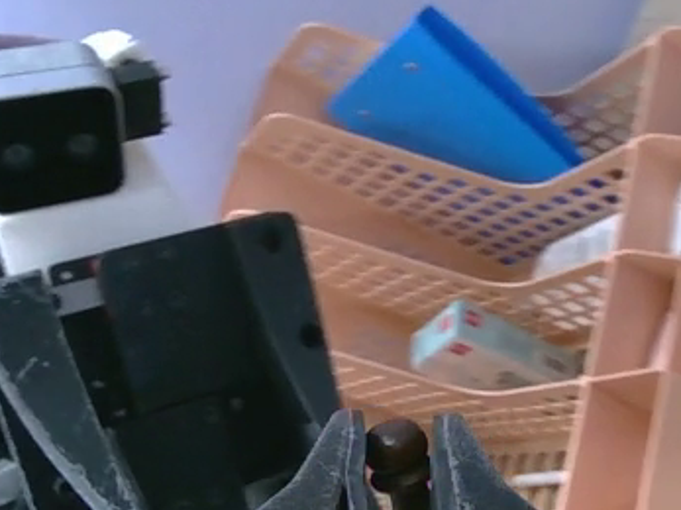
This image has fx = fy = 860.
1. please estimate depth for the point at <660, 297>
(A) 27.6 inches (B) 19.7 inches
(B)
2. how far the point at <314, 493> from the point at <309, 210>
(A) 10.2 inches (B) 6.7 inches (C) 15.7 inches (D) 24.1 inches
(D)
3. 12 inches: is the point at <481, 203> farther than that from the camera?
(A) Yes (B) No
(A)
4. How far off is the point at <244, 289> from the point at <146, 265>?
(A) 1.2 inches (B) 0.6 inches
(A)
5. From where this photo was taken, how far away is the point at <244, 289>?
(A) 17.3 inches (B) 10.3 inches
(B)
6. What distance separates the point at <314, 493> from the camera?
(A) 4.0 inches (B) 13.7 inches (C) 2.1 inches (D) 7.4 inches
(A)
